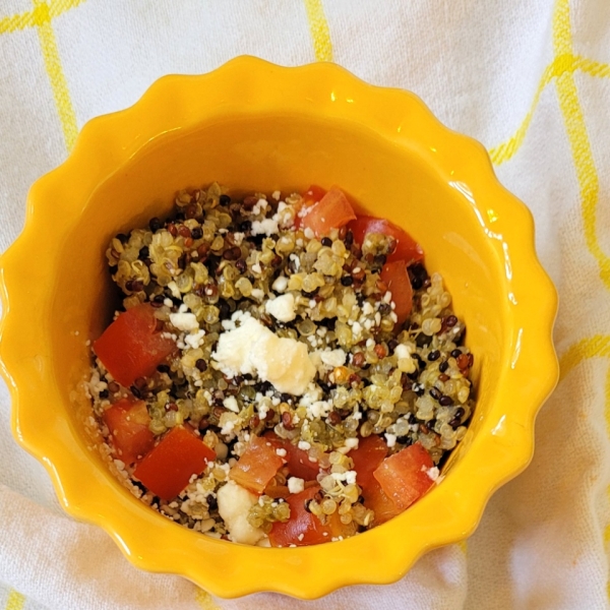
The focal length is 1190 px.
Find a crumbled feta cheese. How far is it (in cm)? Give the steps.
Position in the image: (264, 357)
Endpoints: (219, 339), (314, 375)
Span in pixels = sqrt((314 - 219)^2 + (375 - 339)^2) = 102 px
Actual span: about 2.2 cm
Depth = focal length * actual span / span in pixels = 1190 * 2.2 / 102 = 25.7 cm
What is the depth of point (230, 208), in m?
0.278
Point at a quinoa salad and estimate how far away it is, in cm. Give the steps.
Position in the image: (278, 366)
Endpoints: (116, 317), (467, 424)
Span in pixels = sqrt((467 - 116)^2 + (424 - 317)^2) = 367 px
Actual span: about 8.0 cm
Depth = focal length * actual span / span in pixels = 1190 * 8.0 / 367 = 25.9 cm
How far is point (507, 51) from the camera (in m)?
0.309
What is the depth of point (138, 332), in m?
0.262
